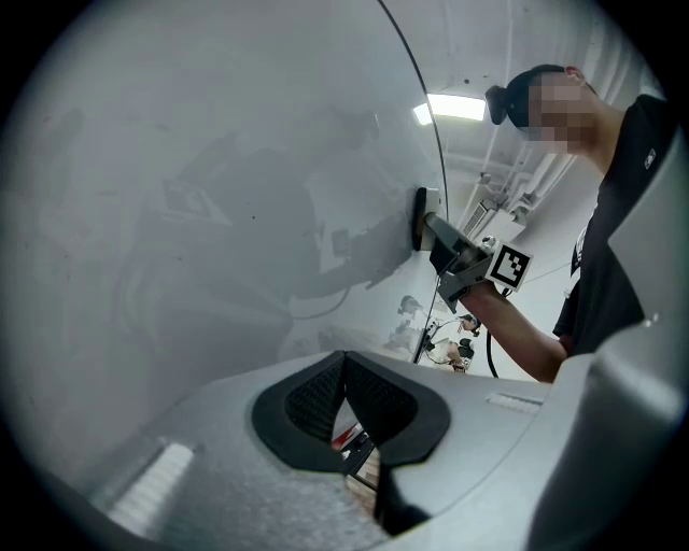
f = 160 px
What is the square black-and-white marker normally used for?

It lets a camera system detect and track the position of whatever it is attached to.

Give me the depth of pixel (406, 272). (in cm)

around 30.4 centimetres

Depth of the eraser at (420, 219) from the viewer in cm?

around 26.0 centimetres

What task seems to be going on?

Wiping a whiteboard

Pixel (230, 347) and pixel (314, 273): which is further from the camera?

pixel (314, 273)

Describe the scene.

A fisheye view looks past black gripper fingers at a large, glossy pale board with faint reflections in it. On the right, a person in a dark shirt and cap, face pixelated, holds a gripper device with a square black-and-white marker and presses a block-shaped eraser to the board. Behind are a white ceiling with pipes and a bright light, and another person in the distance.

